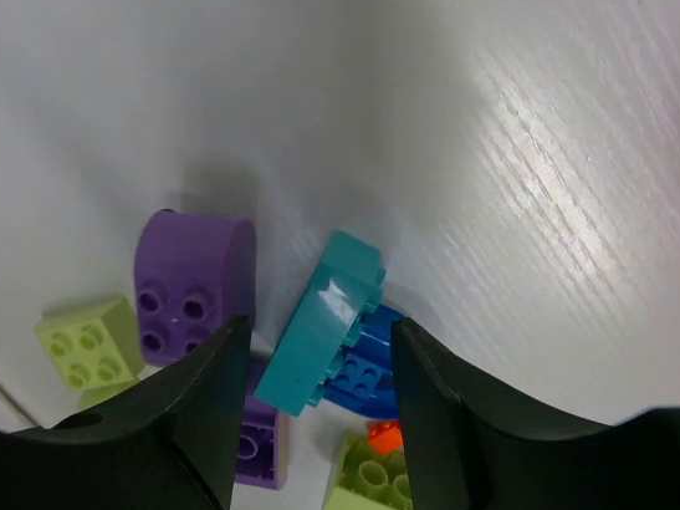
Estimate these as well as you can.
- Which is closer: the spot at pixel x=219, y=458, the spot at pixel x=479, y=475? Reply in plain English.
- Of the spot at pixel x=479, y=475 and the spot at pixel x=219, y=458, the one nearer the lens is the spot at pixel x=479, y=475.
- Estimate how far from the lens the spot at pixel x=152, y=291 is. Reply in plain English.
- The camera's distance to the spot at pixel x=152, y=291 comes out to 16.0 cm.
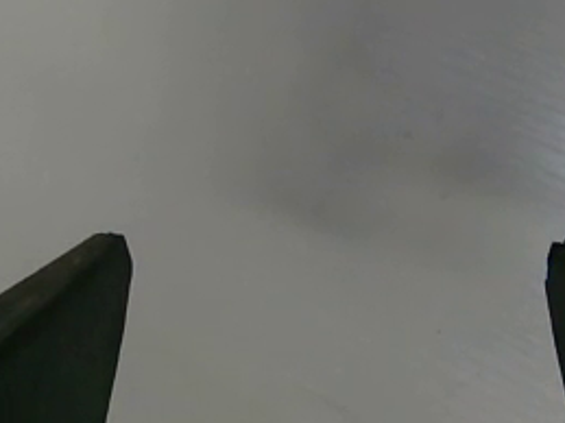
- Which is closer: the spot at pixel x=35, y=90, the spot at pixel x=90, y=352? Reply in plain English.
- Of the spot at pixel x=90, y=352 and the spot at pixel x=35, y=90, the one nearer the lens is the spot at pixel x=90, y=352.
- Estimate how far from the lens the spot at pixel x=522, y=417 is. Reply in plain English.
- The camera's distance to the spot at pixel x=522, y=417 comes out to 26.5 cm.
